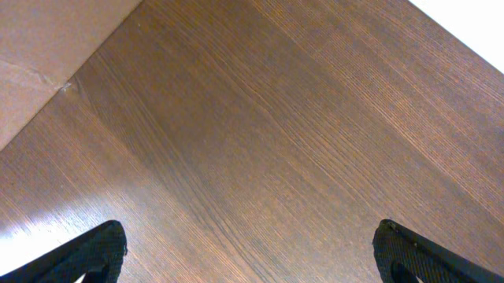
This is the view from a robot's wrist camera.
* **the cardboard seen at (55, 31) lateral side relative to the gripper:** Left
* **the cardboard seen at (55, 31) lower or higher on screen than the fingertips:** Higher
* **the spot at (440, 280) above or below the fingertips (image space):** Below
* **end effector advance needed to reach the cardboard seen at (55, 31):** 0.291 metres
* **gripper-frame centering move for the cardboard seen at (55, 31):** 0.259 metres to the left, 0.057 metres up
